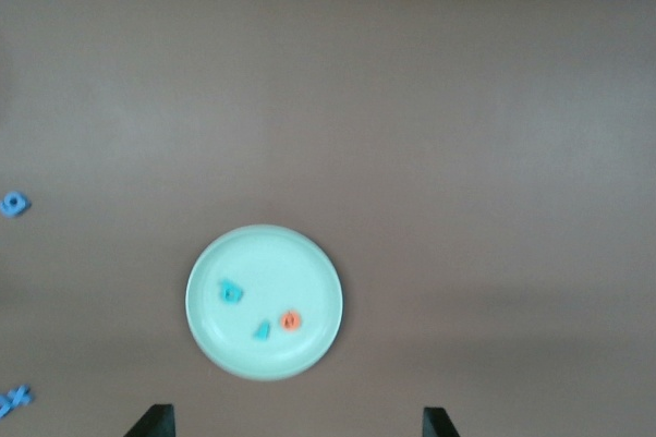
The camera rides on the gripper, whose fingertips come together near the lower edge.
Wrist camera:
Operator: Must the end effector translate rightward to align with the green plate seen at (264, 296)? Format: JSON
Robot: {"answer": false}
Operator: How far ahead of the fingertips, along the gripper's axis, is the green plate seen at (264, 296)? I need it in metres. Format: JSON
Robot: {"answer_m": 0.39}
